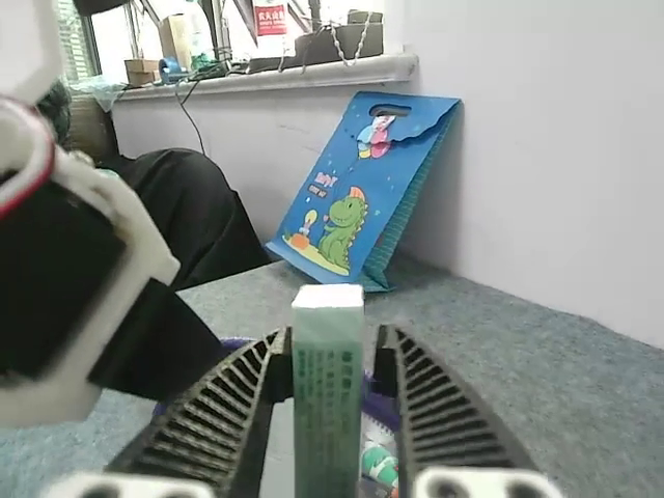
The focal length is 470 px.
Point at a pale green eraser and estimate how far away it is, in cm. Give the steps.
Pixel: (327, 416)
Edge pixels: (293, 391), (361, 391)
Span in pixels = 361 - 293 = 68 px
Physical span: about 1.7 cm
Depth = focal length * physical span / span in pixels = 470 * 1.7 / 68 = 11.8 cm
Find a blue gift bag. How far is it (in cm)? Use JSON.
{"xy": [358, 187], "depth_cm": 59.4}
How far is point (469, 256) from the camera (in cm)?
58.9
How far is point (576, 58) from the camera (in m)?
0.439
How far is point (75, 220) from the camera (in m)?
0.085
